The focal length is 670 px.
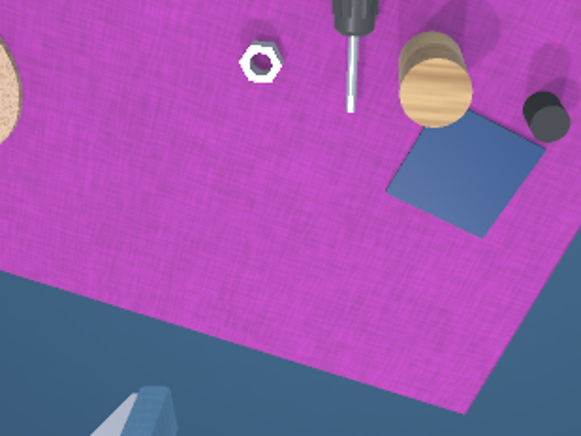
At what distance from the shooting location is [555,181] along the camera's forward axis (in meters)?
0.374

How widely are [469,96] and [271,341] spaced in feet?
0.748

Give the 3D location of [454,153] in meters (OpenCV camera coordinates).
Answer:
(0.092, -0.037, 0.372)

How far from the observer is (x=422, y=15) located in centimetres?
33.9

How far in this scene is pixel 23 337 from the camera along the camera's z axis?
1.710 m

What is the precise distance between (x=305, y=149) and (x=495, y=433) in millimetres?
1505

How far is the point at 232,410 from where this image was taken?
1.748m

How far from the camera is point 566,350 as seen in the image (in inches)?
59.94

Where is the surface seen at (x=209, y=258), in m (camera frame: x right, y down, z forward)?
(-0.051, 0.025, 0.432)

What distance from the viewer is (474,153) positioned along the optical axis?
370mm

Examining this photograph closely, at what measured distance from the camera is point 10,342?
1.725m

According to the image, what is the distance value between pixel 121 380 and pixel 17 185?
4.631 ft

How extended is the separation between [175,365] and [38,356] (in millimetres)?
347

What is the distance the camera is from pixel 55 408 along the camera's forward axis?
182.2 centimetres
